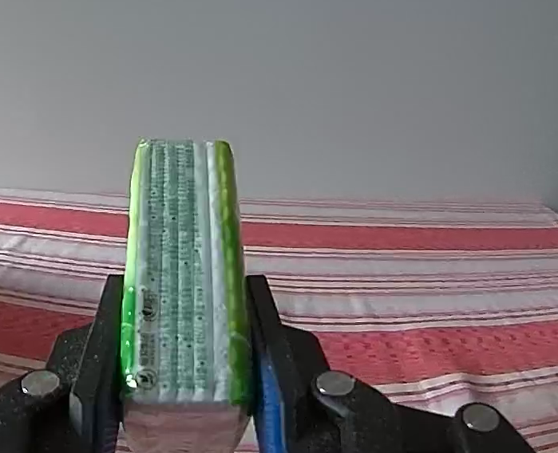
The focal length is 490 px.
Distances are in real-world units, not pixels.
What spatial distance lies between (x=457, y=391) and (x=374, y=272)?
0.130 metres

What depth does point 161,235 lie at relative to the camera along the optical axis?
10.8cm

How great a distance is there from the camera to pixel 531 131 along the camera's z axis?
1.593ft

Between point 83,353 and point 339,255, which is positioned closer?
point 83,353

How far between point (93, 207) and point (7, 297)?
155 mm

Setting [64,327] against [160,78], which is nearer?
[64,327]

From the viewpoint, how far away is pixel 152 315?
3.82 inches

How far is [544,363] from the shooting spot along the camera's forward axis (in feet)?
0.836

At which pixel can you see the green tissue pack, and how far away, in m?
(183, 276), 0.104 m

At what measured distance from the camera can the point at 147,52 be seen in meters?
0.410

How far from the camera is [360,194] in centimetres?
49.1

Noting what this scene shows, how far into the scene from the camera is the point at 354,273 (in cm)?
35.2

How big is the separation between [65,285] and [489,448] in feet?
0.933

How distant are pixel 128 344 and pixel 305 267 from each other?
0.875 ft

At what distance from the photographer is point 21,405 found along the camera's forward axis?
7.0 centimetres

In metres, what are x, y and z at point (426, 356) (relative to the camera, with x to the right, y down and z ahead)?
(0.086, 0.075, 0.267)

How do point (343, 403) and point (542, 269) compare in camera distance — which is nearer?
point (343, 403)

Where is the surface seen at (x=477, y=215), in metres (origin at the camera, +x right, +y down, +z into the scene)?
(0.204, -0.006, 0.476)
